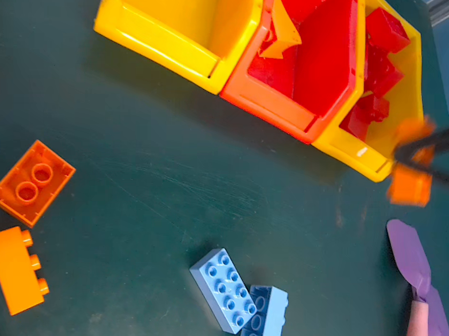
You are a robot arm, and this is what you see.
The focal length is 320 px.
If a laser pointer held at the blue brick at x=214, y=272 put its dot on the long orange lego at x=16, y=265, in which direction across the image was it shining, right or left?
left
Which side of the blue brick at x=214, y=272, left or right in the image, would need padding to protect it from a sideways knock against the long orange lego at x=16, y=265?
left
